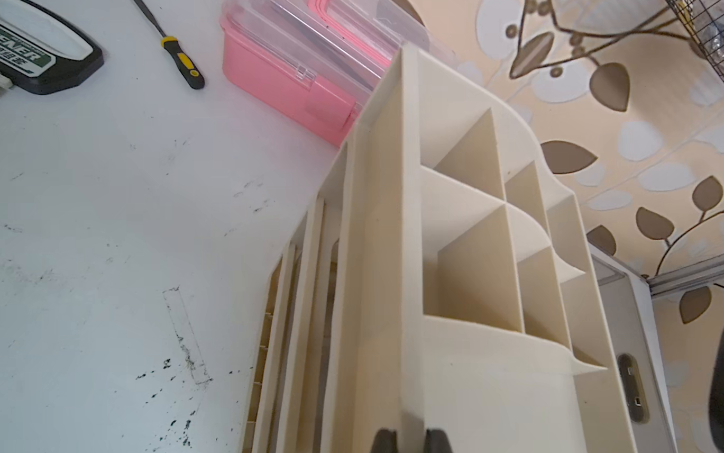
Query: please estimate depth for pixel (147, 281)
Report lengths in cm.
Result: 34.2 cm
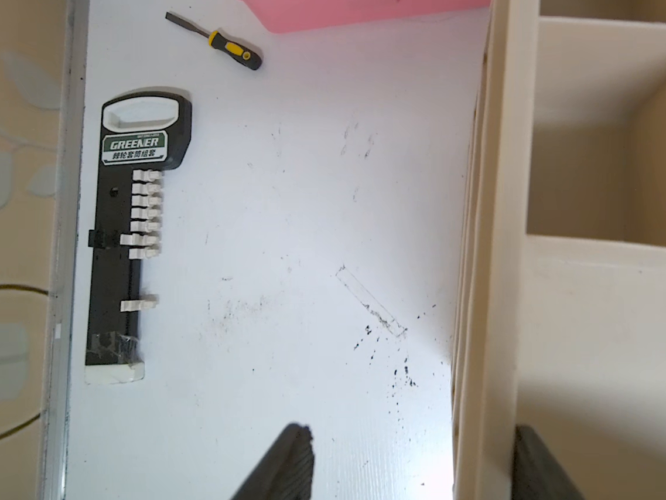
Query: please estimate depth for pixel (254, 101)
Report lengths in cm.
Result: 43.3 cm
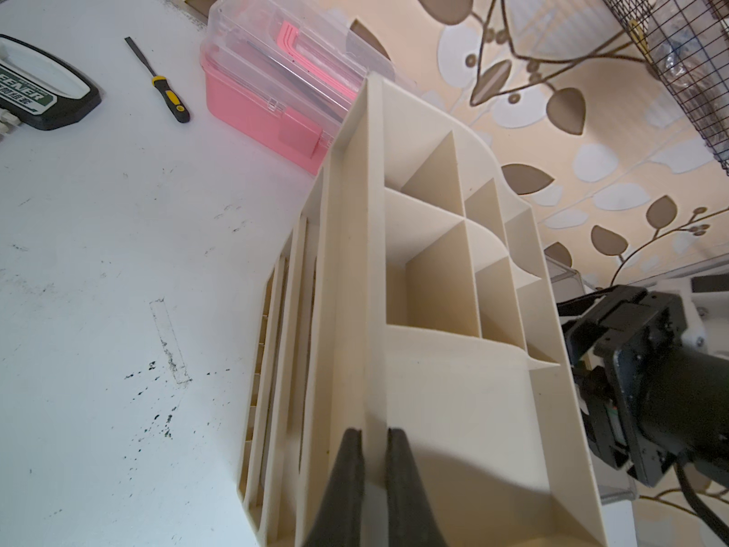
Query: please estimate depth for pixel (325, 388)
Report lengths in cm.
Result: 12.5 cm
